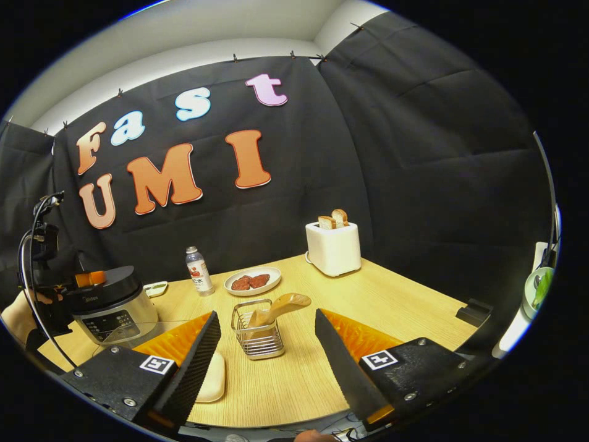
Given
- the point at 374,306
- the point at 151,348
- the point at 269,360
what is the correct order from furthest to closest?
1. the point at 374,306
2. the point at 269,360
3. the point at 151,348

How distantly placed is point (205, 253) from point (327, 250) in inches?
21.82

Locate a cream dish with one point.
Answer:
[212,379]

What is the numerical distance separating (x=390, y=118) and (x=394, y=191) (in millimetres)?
378

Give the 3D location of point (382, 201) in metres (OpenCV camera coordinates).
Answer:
(0.416, -0.102, 0.869)

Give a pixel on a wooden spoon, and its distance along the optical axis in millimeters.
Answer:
[280,305], 249 millimeters

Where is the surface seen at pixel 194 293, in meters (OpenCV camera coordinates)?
(-0.342, 0.295, 0.592)

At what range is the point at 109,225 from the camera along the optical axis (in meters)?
0.672

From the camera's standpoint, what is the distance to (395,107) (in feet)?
2.170

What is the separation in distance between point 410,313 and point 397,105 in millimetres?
877

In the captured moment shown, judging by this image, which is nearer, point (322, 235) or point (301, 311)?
point (301, 311)

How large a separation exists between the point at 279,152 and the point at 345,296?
722 millimetres

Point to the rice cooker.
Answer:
[113,308]

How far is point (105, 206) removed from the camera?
650 mm

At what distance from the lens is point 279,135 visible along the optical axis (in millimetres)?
853

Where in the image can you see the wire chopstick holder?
(257,339)

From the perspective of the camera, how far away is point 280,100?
0.835m

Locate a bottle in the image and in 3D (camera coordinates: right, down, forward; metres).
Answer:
(198,271), at (-0.301, 0.183, 0.561)

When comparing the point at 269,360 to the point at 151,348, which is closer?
the point at 151,348

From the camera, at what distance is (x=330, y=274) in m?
0.576

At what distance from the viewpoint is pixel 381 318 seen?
0.328 m

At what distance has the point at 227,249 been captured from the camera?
837 mm
